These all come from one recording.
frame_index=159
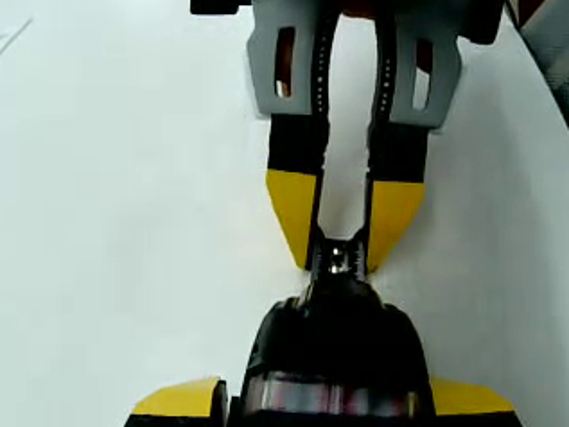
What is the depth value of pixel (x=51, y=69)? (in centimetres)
30.8 centimetres.
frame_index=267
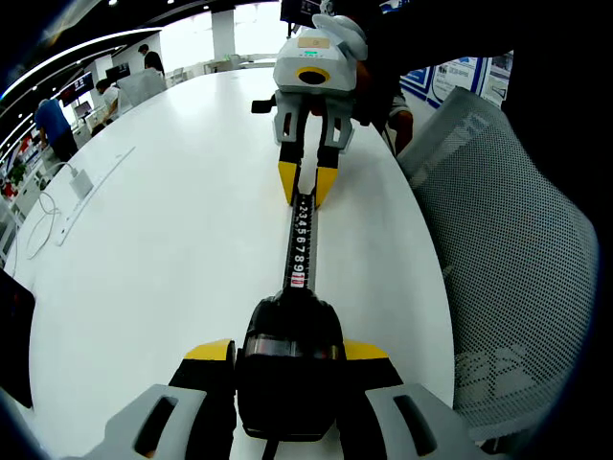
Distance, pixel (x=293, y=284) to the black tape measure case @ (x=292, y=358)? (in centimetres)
9.9 centimetres.
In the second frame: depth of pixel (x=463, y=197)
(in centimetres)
20.5 centimetres.
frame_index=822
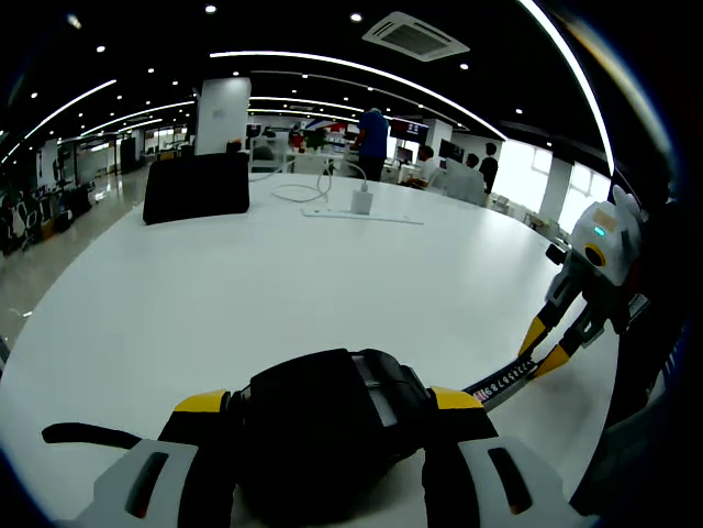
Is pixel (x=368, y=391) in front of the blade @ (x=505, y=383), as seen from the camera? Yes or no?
Yes.
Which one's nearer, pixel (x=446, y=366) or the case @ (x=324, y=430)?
The case @ (x=324, y=430).
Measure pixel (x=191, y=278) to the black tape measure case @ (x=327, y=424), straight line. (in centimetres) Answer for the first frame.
12.3 centimetres.
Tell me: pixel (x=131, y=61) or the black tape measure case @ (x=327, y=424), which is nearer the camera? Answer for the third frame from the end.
The black tape measure case @ (x=327, y=424).
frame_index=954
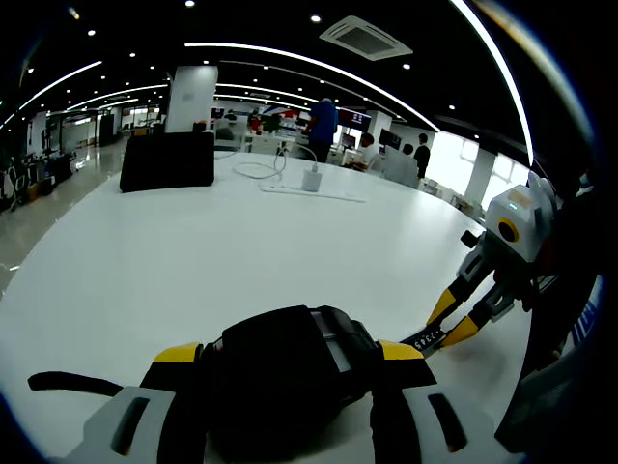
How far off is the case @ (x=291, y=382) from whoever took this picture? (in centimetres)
5.4 centimetres.
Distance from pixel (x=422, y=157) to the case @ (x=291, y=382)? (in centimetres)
404.3 centimetres.
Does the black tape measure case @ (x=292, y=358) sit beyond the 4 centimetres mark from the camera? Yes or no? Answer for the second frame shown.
Yes.
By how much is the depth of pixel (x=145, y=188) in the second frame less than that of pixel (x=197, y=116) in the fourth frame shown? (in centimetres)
380.6 centimetres.
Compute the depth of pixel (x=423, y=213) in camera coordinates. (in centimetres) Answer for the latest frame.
69.5 centimetres.
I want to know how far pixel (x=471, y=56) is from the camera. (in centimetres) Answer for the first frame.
26.5 centimetres.
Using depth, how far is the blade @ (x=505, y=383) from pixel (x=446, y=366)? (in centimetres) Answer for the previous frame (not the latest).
6.1 centimetres.
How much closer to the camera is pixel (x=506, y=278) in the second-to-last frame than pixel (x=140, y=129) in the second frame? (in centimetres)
6.8 centimetres.
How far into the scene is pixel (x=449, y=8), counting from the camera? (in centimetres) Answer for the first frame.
11.7 centimetres.
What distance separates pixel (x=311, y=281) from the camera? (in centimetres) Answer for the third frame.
26.0 centimetres.
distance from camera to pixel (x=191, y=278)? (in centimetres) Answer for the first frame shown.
18.3 centimetres.
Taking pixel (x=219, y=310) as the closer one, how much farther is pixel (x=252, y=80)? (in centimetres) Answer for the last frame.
437.5 centimetres.
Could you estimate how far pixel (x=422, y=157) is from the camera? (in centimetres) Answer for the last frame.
297.8 centimetres.
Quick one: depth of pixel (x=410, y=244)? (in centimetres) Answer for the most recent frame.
38.8 centimetres.
